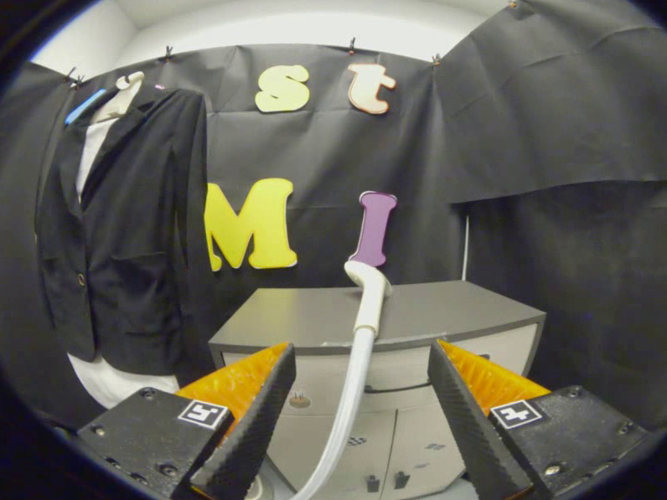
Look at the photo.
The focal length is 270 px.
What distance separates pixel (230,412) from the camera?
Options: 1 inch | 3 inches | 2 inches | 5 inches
3 inches

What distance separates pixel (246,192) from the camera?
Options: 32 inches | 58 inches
32 inches

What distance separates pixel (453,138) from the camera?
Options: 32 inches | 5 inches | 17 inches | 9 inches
32 inches

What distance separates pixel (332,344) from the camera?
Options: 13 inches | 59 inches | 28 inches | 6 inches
13 inches

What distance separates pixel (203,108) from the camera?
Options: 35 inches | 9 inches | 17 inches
17 inches

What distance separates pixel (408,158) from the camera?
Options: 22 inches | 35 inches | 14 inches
35 inches

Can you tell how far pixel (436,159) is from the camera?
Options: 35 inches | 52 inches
35 inches

